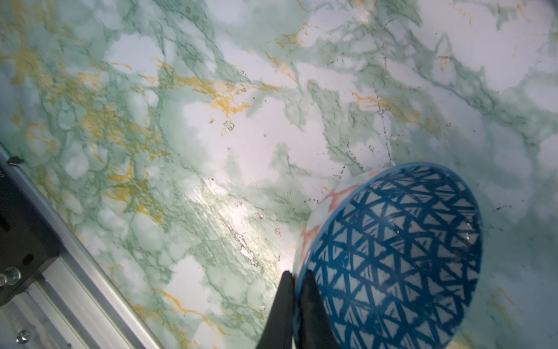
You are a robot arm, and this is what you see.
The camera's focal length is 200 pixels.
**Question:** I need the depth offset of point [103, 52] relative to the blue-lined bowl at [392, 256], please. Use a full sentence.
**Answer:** From the viewpoint, point [103, 52] is farther than the blue-lined bowl at [392, 256] by approximately 3.6 centimeters.

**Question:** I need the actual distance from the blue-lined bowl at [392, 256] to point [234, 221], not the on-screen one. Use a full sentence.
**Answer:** As the crow flies, the blue-lined bowl at [392, 256] to point [234, 221] is 12.0 centimeters.

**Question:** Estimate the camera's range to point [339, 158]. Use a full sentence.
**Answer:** The distance between the camera and point [339, 158] comes out to 16.2 centimeters.

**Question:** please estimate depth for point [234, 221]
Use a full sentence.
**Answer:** From the lens, point [234, 221] is about 16.3 centimeters away.

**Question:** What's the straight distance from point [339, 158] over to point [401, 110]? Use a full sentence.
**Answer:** A straight line from point [339, 158] to point [401, 110] would be 6.3 centimeters long.

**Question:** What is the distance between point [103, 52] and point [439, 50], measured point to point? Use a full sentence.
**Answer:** Measured in 3D, the distance from point [103, 52] to point [439, 50] is 28.4 centimeters.

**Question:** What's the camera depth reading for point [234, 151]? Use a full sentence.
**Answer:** The estimated depth of point [234, 151] from the camera is 16.3 centimeters.

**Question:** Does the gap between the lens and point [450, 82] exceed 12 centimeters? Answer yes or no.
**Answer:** yes

